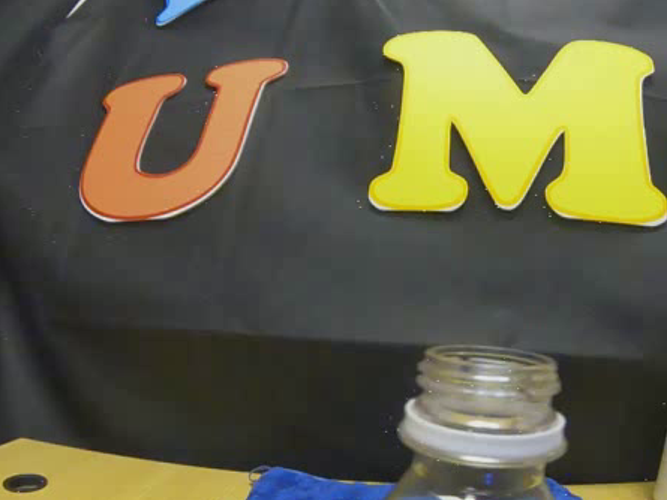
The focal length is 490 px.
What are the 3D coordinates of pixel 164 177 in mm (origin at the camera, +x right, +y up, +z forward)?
(-222, 119, 603)

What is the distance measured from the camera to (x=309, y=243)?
531 millimetres

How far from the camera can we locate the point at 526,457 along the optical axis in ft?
0.274

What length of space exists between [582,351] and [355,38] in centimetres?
52.4

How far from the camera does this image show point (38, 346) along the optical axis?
595 millimetres

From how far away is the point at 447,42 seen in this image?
544 mm

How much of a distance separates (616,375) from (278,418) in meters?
0.385

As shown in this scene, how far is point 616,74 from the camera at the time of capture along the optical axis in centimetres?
49.6

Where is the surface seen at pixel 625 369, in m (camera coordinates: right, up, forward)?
(0.311, -0.131, 0.426)

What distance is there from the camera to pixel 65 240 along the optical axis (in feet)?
2.012

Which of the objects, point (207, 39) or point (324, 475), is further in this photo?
point (207, 39)

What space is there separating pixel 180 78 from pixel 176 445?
22.53 inches

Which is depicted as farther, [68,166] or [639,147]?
[68,166]

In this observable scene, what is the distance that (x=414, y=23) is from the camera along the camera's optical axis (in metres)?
0.568

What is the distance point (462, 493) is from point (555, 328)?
414mm

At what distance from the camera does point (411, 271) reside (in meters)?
0.496

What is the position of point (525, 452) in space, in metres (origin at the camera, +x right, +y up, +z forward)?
(0.039, -0.046, 0.084)

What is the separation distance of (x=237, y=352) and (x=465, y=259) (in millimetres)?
277

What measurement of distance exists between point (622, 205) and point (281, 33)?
521mm

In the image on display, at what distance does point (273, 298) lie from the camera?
52.6 cm

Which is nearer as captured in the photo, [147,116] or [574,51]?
[574,51]
